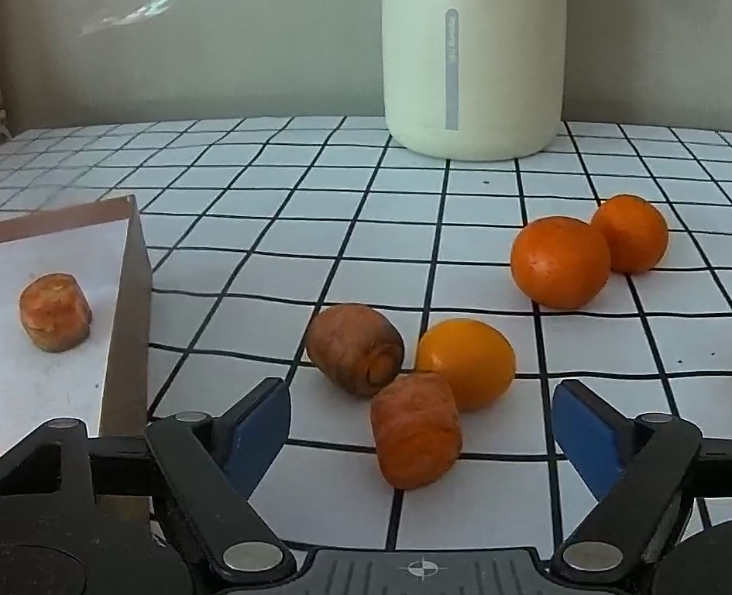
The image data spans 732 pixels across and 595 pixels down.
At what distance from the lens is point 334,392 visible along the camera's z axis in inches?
8.15

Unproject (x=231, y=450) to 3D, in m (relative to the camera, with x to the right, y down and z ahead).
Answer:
(-0.025, 0.029, 0.104)

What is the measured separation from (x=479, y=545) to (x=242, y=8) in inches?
19.41

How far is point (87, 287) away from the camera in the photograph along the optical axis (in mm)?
255

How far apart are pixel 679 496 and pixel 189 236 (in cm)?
28.8

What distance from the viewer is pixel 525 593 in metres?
0.056

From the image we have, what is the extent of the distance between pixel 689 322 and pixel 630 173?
16.8cm

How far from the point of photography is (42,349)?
22.6 centimetres

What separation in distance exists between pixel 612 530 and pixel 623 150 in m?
0.388

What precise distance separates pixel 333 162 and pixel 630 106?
0.278 m

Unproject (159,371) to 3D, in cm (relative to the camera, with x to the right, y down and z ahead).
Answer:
(-8.3, 3.0, 22.0)

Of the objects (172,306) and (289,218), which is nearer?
(172,306)

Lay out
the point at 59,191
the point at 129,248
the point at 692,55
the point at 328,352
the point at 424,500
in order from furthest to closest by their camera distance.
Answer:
1. the point at 692,55
2. the point at 59,191
3. the point at 129,248
4. the point at 328,352
5. the point at 424,500

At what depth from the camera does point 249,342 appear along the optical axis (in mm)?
233

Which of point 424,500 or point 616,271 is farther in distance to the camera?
point 616,271

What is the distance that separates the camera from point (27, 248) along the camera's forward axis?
24.3 cm

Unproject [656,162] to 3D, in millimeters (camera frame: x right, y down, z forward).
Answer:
(209, -96, 372)

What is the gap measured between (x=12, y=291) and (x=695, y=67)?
54.2 centimetres

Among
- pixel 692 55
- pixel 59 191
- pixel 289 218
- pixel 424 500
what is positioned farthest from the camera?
pixel 692 55

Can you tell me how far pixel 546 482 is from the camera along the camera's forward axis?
0.165 m

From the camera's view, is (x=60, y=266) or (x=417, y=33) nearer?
(x=60, y=266)

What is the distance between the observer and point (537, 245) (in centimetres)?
22.6

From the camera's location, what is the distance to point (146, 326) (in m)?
0.234
